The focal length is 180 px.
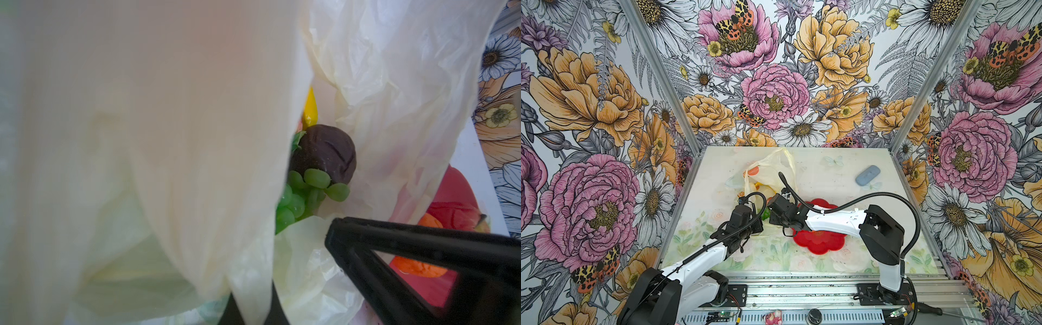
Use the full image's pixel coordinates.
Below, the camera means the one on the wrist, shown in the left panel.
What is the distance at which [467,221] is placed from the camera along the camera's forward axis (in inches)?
8.21

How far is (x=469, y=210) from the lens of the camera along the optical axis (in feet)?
0.70

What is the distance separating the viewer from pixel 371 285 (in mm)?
90

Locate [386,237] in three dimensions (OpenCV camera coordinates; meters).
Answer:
(0.065, 0.037, 0.090)

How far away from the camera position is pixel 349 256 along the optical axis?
0.10 meters

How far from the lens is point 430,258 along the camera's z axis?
0.253 ft

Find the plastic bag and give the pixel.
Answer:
(168, 112)

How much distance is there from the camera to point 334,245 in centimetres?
10.8

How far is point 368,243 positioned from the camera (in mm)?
96

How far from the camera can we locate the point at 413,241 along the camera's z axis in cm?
8.2
